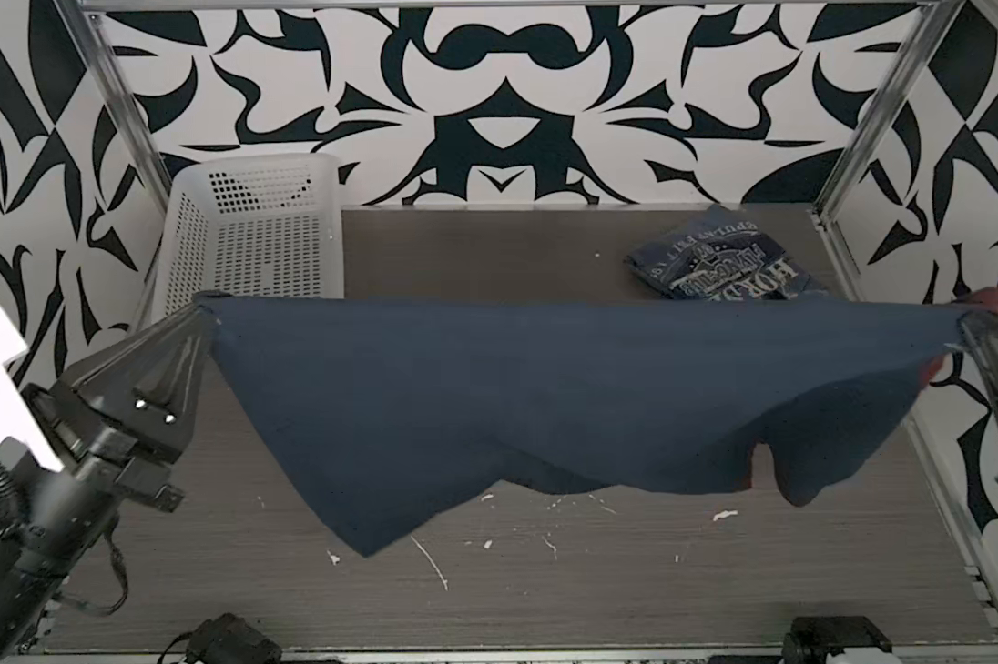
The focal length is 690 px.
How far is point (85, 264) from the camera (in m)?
1.008
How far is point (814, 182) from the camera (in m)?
1.244
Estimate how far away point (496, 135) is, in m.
1.169
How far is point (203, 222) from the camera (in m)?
1.175
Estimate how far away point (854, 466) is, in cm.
63.3
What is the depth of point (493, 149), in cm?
119.2
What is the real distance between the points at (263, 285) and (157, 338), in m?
0.750
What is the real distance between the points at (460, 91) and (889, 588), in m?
0.892
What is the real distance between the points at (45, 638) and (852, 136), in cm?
136.2
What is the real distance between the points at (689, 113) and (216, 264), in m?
0.825
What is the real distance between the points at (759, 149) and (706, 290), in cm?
30.1
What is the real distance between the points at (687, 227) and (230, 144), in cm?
78.5
